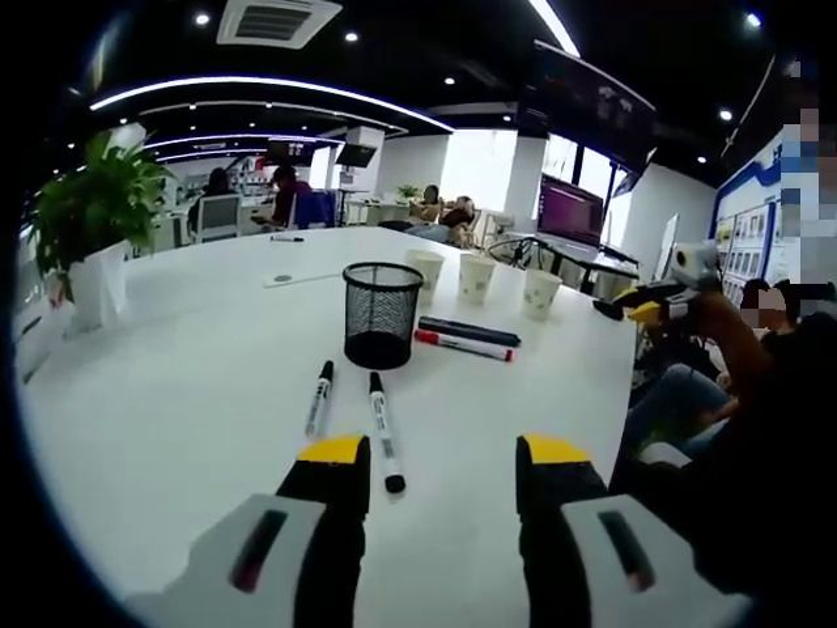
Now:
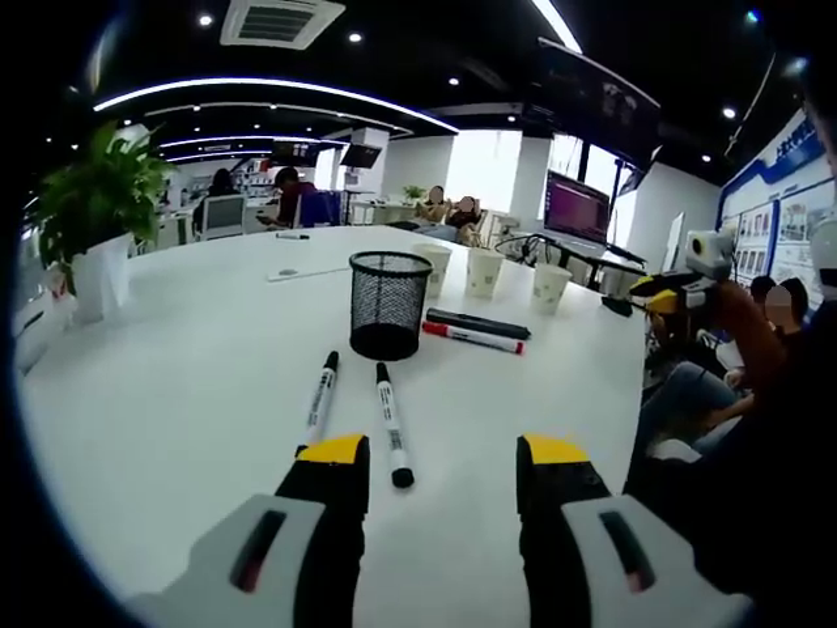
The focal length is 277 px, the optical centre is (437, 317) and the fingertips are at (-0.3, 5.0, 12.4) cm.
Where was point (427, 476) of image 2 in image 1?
[419, 483]
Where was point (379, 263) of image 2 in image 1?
[372, 276]
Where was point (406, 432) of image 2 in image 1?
[399, 440]
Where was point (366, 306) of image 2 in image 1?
[360, 318]
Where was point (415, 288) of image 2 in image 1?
[406, 300]
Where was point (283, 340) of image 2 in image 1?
[279, 349]
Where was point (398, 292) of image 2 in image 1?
[390, 305]
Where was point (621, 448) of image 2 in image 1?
[609, 451]
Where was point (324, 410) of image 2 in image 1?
[321, 419]
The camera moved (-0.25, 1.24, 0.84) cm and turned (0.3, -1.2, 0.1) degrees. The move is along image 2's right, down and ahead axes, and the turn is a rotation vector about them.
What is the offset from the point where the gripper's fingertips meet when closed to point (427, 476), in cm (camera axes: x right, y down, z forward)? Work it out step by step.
Same point in image 1: (419, 483)
Lens distortion: too large to triangulate
Depth ≈ 16.8 cm
Right of the camera ≈ -0.7 cm
Down from the camera ≈ 10.9 cm
From the fingertips = (right, down, depth) - fingertips = (-0.7, 10.9, 16.8) - (-0.3, 5.0, 12.4) = (-0.4, 5.9, 4.4) cm
Between the fingers? no
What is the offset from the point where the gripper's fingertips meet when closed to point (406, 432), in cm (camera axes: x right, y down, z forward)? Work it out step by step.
Same point in image 1: (399, 440)
Lens distortion: small
Corrected for the turn = (399, 440) rotated by (-0.3, 1.2, -0.1) degrees = (405, 441)
Disparity in y = 441 - 432 = 9 px, too small to triangulate
Depth ≈ 20.4 cm
Right of the camera ≈ -2.4 cm
Down from the camera ≈ 9.0 cm
From the fingertips = (right, down, depth) - fingertips = (-2.4, 9.0, 20.4) - (-0.3, 5.0, 12.4) = (-2.1, 4.0, 8.0) cm
Between the fingers? no
